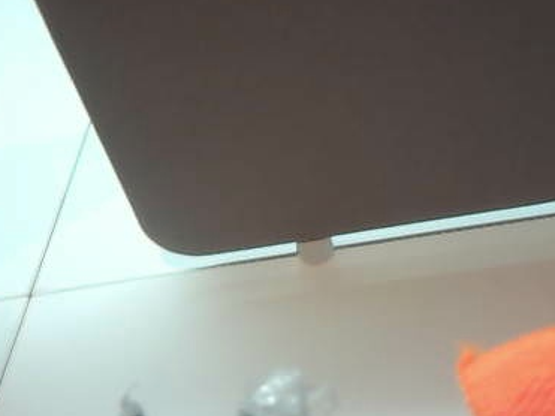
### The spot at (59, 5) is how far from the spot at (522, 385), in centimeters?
26.2

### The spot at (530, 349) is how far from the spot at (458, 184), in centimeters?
25.8

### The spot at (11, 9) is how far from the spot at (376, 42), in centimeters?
71.1

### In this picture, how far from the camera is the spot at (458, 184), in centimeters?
39.4

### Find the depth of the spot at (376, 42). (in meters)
0.329

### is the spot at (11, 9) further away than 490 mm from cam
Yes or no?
Yes

